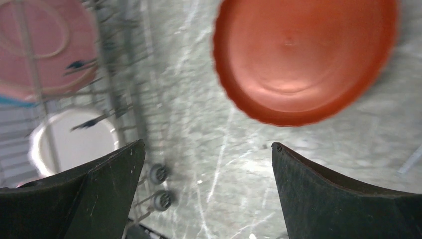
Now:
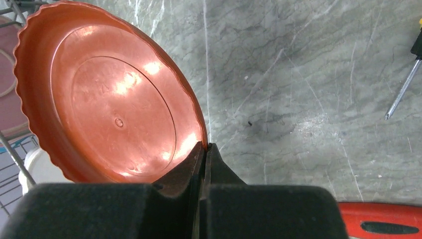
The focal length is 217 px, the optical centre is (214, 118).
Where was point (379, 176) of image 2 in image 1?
hidden
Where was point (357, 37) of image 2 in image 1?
[386, 96]
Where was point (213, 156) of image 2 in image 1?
on the gripper
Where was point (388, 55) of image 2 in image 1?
[412, 120]
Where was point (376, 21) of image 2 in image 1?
[408, 88]
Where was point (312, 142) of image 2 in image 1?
hidden
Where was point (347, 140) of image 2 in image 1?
hidden
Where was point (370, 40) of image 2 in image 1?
[398, 102]
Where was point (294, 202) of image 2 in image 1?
on the gripper
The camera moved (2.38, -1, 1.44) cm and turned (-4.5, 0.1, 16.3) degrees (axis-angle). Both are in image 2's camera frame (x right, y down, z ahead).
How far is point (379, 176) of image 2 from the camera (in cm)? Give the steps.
Match in image 1: hidden, so can't triangulate
Depth ≈ 19.1 cm
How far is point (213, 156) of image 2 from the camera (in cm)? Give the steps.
Match in image 1: it moves with the camera, so can't triangulate
Depth ≈ 11.0 cm
